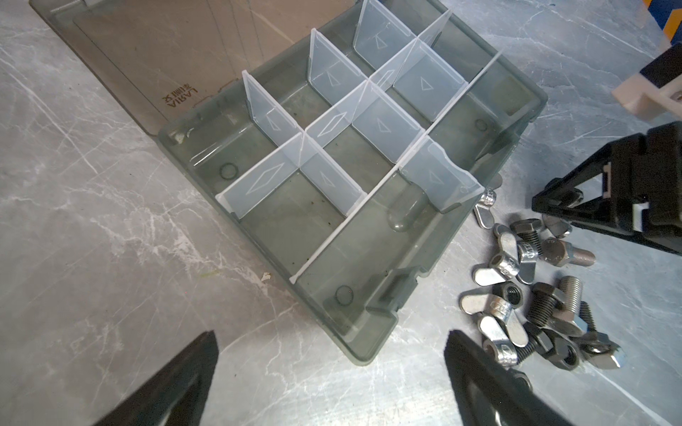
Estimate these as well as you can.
The forward offset of the screws at pixel (545, 302) from the gripper's fingertips along the approach axis is 9.2 cm.
The approach depth from the fingertips to the containers at pixel (295, 221) is about 11.9 cm.
From the hand's current position, the containers at pixel (295, 221) are to the left.
